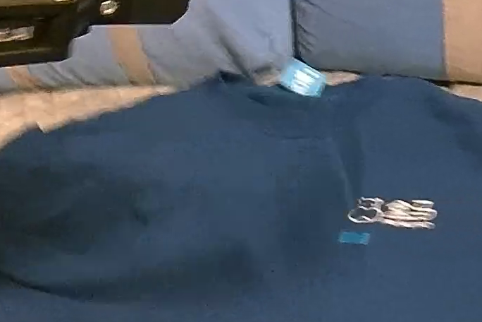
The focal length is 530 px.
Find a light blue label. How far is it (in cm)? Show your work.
Position in the image: (299, 79)
Edge pixels: (282, 69), (322, 90)
Apparent size = √((322 - 282)² + (90 - 69)²) = 45 px
Physical size ≈ 4.3 cm
Depth = focal length · physical size / apparent size = 530 · 4.3 / 45 = 50.6 cm
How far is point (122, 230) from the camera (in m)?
0.378
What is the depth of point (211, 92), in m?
0.515
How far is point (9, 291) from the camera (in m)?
0.350
